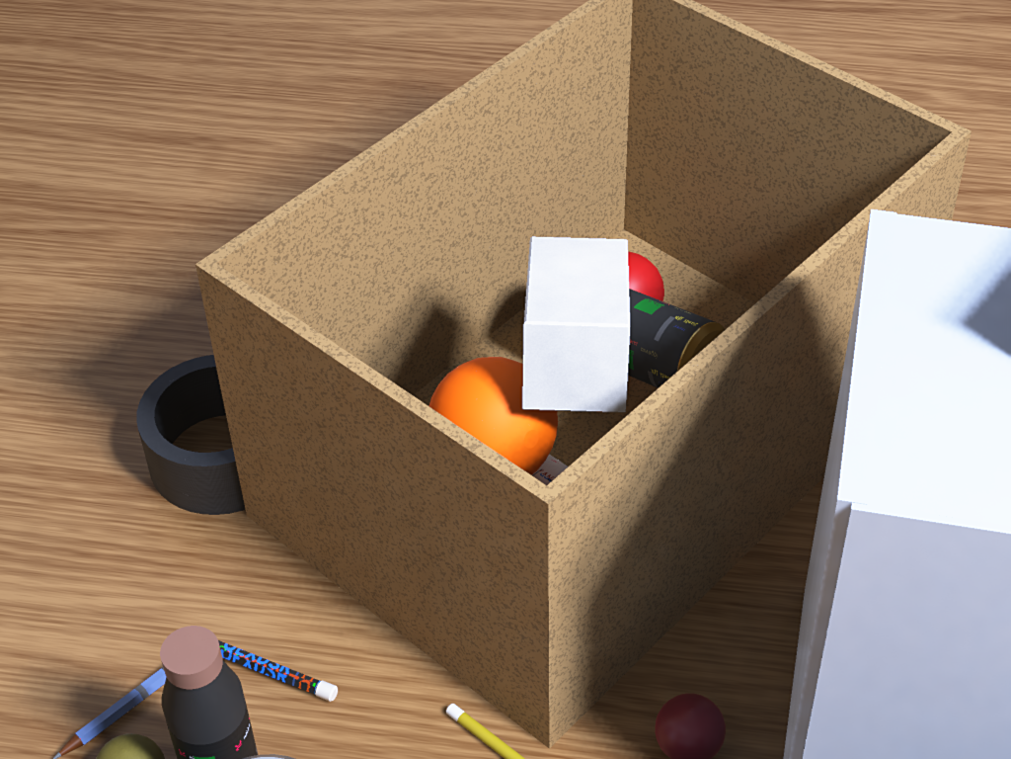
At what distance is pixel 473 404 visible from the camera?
96.4cm

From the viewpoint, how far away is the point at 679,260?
1264 mm

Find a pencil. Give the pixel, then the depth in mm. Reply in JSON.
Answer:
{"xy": [278, 672], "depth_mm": 1015}

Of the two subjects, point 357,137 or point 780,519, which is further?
point 357,137

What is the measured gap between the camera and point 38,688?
1.022 meters

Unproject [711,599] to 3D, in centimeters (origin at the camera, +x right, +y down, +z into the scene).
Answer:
(12.7, 13.5, 105.7)

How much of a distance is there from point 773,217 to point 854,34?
36.5cm

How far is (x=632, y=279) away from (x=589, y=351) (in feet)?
0.823

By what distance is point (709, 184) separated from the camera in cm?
119.4

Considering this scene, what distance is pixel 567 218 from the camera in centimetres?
121.9

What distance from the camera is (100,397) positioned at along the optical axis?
1185 mm

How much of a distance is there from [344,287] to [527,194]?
0.564 ft

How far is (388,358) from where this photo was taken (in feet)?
3.710

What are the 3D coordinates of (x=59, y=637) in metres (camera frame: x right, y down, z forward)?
(-0.272, 0.157, 1.047)

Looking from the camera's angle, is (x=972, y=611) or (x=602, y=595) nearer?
(x=972, y=611)

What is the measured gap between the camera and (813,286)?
94.8 centimetres

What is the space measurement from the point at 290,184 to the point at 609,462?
564 mm

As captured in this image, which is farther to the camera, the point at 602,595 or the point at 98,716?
the point at 98,716

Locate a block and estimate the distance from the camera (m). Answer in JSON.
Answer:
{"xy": [577, 325], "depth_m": 0.920}
